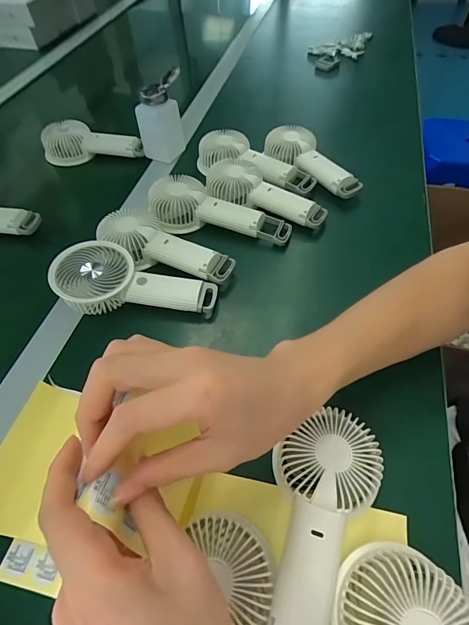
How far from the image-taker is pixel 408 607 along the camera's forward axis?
22.2 centimetres

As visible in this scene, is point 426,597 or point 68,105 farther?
point 68,105

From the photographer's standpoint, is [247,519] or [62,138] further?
[62,138]

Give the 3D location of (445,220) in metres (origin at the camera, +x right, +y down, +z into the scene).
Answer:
(0.487, -0.214, 0.825)

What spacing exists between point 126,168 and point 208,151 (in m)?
0.164

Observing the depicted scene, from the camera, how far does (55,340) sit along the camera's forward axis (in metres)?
0.420

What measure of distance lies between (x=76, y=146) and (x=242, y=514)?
1.993ft

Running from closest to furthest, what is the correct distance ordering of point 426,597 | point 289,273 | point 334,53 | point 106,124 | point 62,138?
1. point 426,597
2. point 289,273
3. point 62,138
4. point 334,53
5. point 106,124

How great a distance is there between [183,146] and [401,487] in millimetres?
576

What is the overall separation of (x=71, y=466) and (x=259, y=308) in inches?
10.60

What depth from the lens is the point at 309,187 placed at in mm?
523

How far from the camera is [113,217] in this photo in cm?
45.2

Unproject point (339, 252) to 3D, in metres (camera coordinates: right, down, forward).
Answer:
(0.141, -0.081, 0.476)

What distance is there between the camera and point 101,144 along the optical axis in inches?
23.78

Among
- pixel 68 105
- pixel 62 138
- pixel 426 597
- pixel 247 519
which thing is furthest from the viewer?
pixel 68 105

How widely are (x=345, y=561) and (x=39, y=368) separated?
1.190 ft

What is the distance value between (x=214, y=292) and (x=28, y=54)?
3.091 feet

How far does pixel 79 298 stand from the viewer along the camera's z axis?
15.09 inches

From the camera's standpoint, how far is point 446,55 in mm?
2166

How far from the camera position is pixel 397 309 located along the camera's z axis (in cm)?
28.0

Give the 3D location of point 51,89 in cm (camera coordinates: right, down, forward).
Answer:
(-48.8, -59.5, 95.2)

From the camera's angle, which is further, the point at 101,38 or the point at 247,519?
the point at 101,38

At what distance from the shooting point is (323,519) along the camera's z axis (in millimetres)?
265
